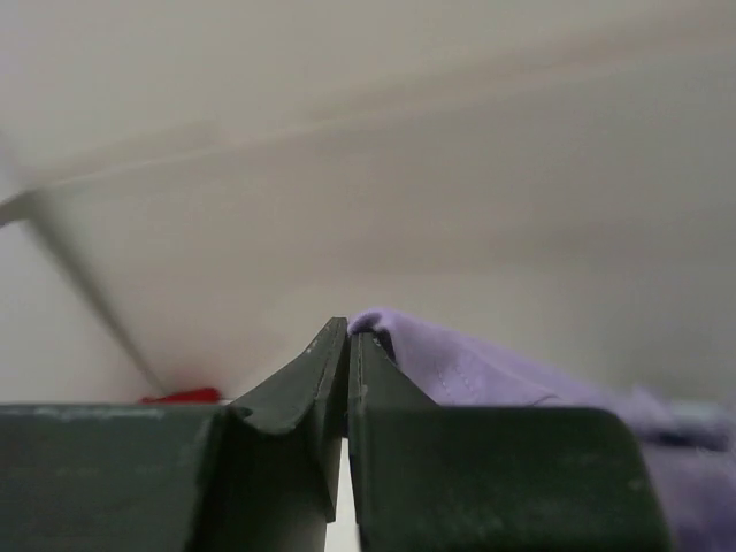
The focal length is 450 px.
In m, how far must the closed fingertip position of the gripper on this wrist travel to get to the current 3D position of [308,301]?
0.551

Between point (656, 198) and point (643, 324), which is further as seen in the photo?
point (643, 324)

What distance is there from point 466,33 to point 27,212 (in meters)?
0.785

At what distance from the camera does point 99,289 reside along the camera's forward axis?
33.37 inches

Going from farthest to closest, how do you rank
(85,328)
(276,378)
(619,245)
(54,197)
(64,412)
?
(85,328)
(54,197)
(619,245)
(276,378)
(64,412)

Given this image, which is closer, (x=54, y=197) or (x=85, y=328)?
(x=54, y=197)

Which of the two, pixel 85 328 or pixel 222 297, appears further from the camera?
pixel 85 328

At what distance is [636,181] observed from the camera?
1.467 ft

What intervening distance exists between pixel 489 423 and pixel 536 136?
478 mm

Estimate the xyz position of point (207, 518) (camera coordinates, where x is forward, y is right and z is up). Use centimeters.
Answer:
(3.6, -1.3, -1.9)

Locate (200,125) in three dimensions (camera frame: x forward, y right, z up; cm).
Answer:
(57.7, -21.6, 20.2)

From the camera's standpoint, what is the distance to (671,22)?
1.224 feet

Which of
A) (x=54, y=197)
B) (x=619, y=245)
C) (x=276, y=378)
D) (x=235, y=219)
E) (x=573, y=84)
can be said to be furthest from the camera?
(x=54, y=197)

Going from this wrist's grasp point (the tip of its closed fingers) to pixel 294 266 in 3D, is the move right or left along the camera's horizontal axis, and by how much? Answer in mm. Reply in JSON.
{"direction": "left", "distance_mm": 101}

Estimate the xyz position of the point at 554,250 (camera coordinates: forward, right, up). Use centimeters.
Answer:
(51.6, 21.5, 3.8)

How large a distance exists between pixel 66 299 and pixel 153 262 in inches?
9.56

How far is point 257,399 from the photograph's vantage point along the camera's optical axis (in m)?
0.083

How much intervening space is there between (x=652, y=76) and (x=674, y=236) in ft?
0.544

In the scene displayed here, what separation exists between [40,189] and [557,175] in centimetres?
79.2

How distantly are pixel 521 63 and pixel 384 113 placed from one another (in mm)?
146

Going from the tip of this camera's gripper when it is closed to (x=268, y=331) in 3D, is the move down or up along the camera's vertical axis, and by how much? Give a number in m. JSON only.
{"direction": "down", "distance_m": 0.066}

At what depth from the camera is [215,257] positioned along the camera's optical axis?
70.3cm

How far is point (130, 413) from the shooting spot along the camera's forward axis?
3.4cm

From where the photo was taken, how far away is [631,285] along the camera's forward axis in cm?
51.1

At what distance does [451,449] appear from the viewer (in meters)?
0.032

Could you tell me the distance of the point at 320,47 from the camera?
0.476 metres

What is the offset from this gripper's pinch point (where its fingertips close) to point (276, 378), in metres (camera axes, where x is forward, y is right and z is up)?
(-0.055, -0.013, -0.004)
